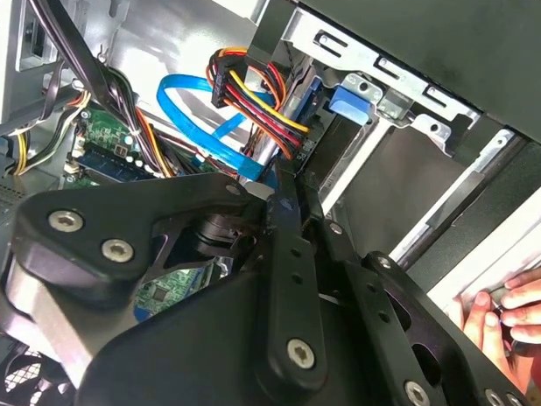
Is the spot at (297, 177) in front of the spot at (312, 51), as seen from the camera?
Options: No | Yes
No
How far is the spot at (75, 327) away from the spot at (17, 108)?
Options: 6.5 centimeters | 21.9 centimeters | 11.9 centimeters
21.9 centimeters
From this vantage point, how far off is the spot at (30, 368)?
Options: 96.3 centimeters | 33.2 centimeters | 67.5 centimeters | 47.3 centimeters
33.2 centimeters
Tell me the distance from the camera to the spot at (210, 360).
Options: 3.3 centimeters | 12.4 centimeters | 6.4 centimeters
6.4 centimeters
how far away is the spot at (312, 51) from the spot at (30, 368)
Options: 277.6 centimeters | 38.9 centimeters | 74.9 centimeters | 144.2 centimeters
38.9 centimeters
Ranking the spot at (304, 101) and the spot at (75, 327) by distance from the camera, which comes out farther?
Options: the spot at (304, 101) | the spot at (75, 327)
the spot at (304, 101)
